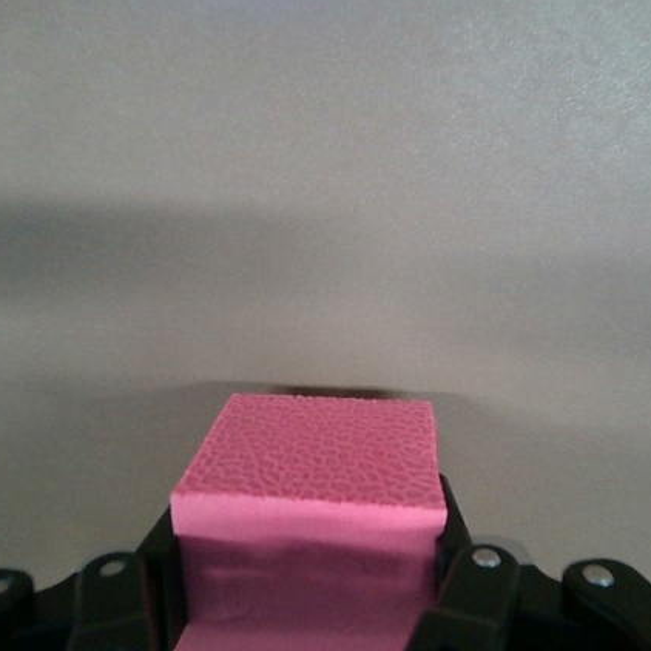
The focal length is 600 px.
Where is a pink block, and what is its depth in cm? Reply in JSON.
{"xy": [310, 508], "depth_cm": 12.0}
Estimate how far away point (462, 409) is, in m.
0.20
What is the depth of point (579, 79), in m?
0.18
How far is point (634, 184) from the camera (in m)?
0.18
